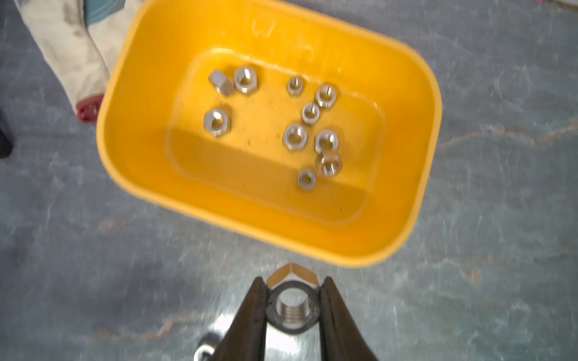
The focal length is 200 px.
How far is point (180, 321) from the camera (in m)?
0.201
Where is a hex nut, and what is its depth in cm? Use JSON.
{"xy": [217, 124], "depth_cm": 21.0}
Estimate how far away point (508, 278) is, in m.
0.211
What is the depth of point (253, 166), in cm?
20.9
